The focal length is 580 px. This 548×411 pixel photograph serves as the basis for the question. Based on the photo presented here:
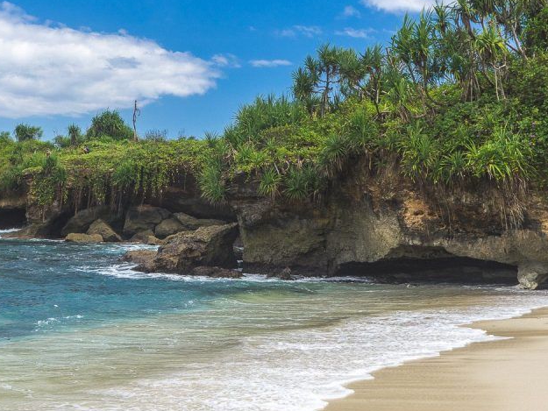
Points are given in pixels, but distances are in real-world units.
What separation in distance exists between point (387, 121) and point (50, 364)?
14209mm

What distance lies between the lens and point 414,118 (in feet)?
61.6

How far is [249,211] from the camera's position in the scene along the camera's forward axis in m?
21.3

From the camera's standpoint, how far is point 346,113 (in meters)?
23.8

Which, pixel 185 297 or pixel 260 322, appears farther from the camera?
pixel 185 297

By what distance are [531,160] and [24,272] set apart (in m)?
16.3

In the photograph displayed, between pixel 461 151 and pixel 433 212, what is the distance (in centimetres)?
196

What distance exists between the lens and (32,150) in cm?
4429

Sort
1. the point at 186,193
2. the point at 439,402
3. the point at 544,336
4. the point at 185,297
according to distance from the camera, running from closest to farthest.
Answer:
the point at 439,402, the point at 544,336, the point at 185,297, the point at 186,193

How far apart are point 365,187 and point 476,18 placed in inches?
256

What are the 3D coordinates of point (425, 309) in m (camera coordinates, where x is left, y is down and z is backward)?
(-3.22, 2.22, -12.87)

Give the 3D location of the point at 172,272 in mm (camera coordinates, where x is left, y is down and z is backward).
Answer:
(3629, 2354, -20497)

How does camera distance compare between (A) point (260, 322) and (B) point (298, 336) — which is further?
(A) point (260, 322)

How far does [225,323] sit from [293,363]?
3.72 m

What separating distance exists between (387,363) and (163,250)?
48.0 ft

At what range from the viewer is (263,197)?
20.7m

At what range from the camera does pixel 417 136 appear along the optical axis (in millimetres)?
17335

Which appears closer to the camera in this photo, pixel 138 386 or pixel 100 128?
pixel 138 386

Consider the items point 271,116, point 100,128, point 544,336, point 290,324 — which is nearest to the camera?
point 544,336

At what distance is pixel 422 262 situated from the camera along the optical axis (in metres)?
19.6

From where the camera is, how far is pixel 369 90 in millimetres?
22761

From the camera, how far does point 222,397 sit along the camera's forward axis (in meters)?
6.09

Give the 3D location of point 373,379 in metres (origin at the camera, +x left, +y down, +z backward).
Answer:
(-1.11, 1.95, -6.77)
